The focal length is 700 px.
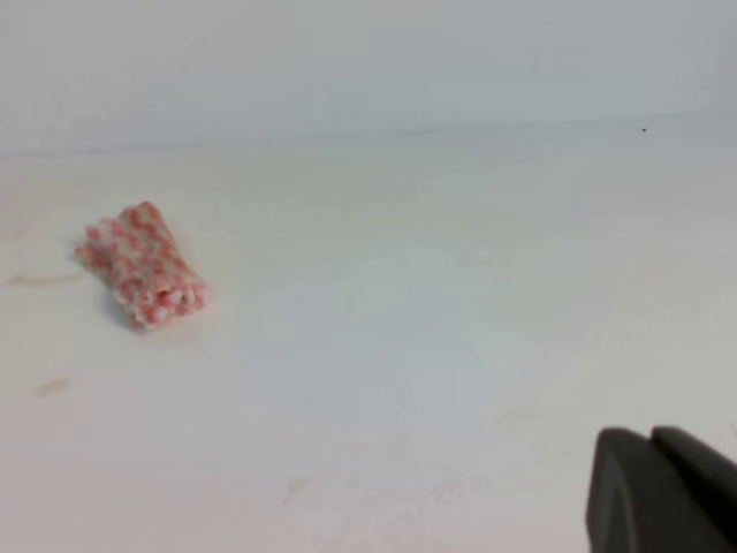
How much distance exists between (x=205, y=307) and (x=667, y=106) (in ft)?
1.612

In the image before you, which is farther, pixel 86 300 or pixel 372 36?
pixel 372 36

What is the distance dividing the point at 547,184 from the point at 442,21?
0.559ft

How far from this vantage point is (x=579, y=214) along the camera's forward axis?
20.68 inches

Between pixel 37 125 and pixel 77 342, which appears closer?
pixel 77 342

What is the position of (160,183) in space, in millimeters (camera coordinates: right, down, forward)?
(-156, -90, 561)

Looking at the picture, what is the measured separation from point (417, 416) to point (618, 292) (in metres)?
0.174

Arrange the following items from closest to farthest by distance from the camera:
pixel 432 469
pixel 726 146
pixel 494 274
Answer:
pixel 432 469 → pixel 494 274 → pixel 726 146

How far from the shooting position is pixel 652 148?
61.3 cm

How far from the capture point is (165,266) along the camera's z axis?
0.413 metres

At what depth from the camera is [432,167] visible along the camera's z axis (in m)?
0.585

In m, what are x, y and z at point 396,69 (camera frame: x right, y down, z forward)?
(0.036, -0.201, 0.621)

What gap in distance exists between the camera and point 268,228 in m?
0.507

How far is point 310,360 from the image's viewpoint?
0.399 metres

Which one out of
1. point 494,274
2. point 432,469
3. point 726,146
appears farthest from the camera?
point 726,146

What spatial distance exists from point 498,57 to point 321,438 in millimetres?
418

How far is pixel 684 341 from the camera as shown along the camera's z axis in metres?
0.416

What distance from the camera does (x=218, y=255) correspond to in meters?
0.480

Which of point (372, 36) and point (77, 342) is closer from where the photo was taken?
point (77, 342)

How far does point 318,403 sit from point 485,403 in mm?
89

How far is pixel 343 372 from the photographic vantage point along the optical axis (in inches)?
15.40

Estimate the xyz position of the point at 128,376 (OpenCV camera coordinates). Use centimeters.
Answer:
(-12.5, 4.4, 38.8)

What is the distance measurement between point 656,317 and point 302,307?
8.58 inches
